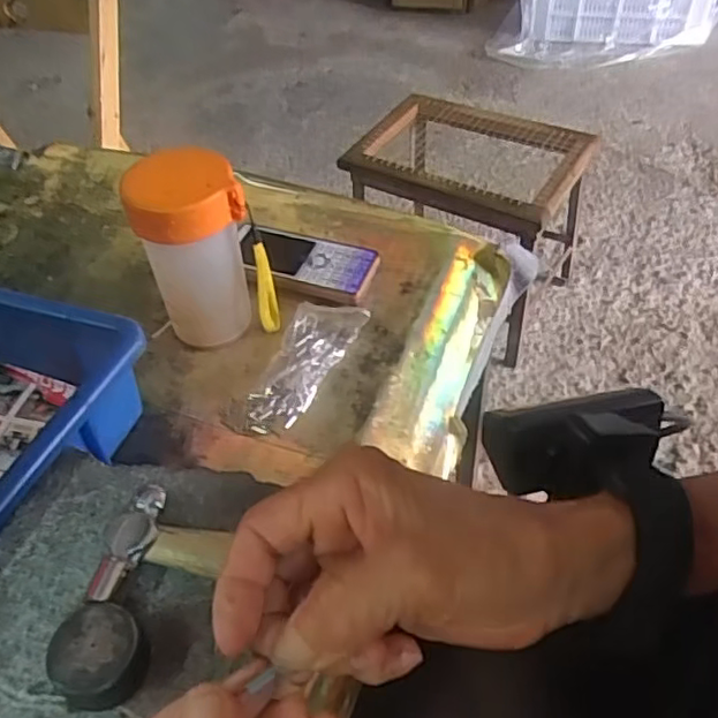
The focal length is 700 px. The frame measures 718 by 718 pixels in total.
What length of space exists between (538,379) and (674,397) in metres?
0.215

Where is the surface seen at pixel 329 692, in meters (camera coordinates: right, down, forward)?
(-0.010, 0.107, 0.230)

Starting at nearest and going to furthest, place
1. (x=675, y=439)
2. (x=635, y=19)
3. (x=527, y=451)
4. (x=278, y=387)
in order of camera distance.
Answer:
1. (x=527, y=451)
2. (x=278, y=387)
3. (x=675, y=439)
4. (x=635, y=19)

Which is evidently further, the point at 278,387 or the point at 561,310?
the point at 561,310

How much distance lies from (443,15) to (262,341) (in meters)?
2.065

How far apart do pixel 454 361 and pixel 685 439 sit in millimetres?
444

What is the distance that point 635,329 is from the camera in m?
1.252

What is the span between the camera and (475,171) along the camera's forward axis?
1.637 metres

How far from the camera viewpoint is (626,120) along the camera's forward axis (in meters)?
1.746

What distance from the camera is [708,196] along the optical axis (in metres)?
1.497

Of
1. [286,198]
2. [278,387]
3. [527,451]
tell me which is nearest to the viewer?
[527,451]

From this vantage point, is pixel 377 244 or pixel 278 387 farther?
pixel 377 244

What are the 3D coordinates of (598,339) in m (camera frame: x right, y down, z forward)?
(0.418, -0.035, 1.235)

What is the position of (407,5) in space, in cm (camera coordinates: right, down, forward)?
(16.0, -116.8, 226.9)

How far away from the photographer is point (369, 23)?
2.261 meters

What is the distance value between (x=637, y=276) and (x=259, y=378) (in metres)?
1.057

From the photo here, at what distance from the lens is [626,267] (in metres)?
1.359

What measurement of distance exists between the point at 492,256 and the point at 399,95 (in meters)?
1.443

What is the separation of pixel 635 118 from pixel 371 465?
1.775 m

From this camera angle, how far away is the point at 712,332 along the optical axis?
4.064 ft

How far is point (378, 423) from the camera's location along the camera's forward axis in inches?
18.20

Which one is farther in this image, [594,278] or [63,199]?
[594,278]

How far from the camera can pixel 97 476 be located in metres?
0.374
